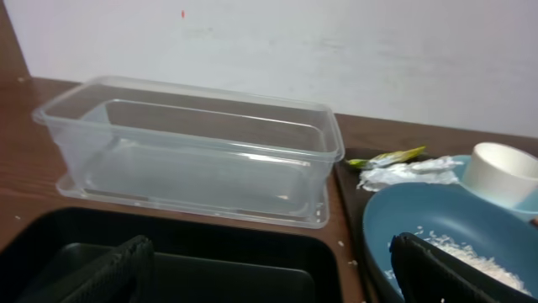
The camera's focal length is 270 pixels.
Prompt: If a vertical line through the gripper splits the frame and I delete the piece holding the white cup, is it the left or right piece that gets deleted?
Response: right

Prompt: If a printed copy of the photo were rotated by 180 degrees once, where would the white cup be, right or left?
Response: left

